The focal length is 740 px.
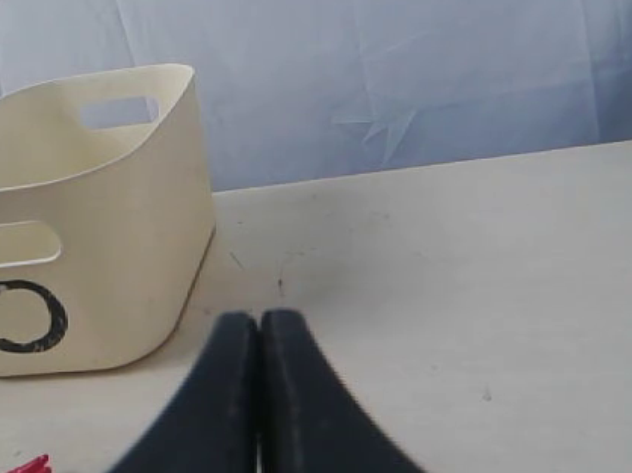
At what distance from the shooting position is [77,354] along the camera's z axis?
0.49 m

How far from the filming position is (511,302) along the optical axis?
1.669ft

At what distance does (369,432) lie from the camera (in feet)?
0.28

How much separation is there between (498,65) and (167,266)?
0.45 m

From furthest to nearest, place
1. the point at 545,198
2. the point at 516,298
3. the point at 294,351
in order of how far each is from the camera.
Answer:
the point at 545,198 → the point at 516,298 → the point at 294,351

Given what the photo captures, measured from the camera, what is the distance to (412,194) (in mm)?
665

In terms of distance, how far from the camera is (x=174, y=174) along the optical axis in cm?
52.1

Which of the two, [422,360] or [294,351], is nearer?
[294,351]

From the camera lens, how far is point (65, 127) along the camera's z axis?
65.2 cm

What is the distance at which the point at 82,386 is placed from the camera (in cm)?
49.1

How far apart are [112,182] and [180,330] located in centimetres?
14.0

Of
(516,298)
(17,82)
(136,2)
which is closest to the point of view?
(516,298)

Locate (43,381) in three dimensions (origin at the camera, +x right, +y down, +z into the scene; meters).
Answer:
(-0.183, 0.097, 0.502)

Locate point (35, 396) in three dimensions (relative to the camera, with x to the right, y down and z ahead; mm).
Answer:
(-183, 104, 489)

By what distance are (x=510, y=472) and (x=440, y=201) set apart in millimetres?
295

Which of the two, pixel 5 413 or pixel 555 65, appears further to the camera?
pixel 555 65

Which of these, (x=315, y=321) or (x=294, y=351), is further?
(x=315, y=321)

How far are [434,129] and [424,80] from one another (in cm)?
5.8

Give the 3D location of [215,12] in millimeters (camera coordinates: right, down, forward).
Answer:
(-107, -240, 777)

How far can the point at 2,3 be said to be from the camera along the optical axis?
0.79 metres

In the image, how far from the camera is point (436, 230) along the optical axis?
0.60m

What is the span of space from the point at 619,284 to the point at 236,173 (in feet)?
1.56

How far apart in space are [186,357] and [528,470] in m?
0.22
